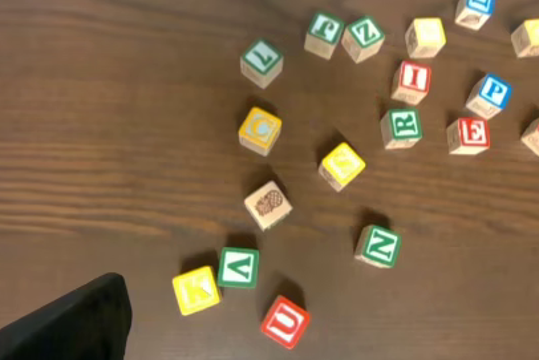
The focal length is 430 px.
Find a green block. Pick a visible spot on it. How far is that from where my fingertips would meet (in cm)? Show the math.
Where the fingertips would meet: pixel (329, 299), depth: about 9.5 cm
Green block: pixel (240, 259), depth: about 35.2 cm
Ahead = object depth - fingertip depth = 35.2 - 9.5 = 25.7 cm
Right of the fingertips: about -7.5 cm
Down from the fingertips: about 5.9 cm
Total distance = sqrt(ahead^2 + right^2 + down^2) = sqrt(25.7^2 + (-7.5)^2 + 5.9^2) = 27.4 cm
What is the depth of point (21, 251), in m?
0.35
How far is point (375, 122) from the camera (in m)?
0.44
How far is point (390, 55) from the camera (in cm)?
46.6
